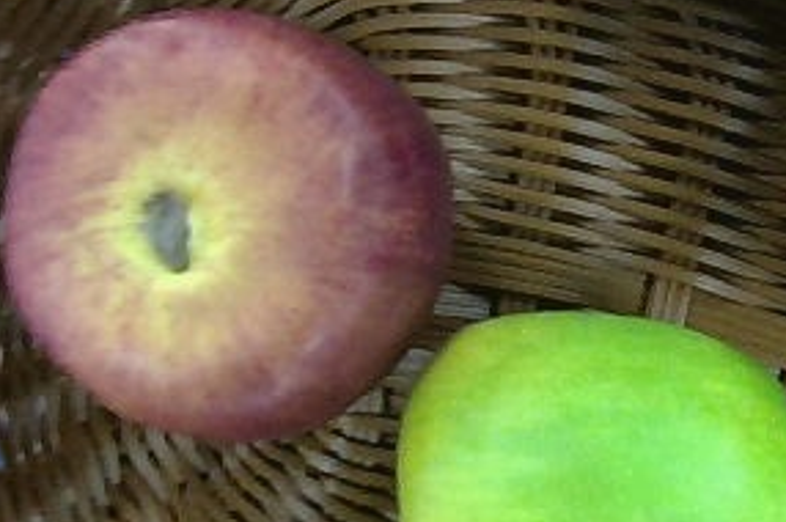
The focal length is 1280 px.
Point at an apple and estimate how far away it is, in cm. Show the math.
Position in the image: (226, 248)
Edges: (10, 170), (439, 278)
Size in the image = sqrt((439 - 10)^2 + (278 - 170)^2) = 442 px
Physical size: about 6.9 cm
Depth = focal length * physical size / size in the image = 1280 * 6.9 / 442 = 20.0 cm
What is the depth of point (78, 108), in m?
0.196
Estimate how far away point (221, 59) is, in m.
0.196
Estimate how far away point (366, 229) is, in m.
0.195
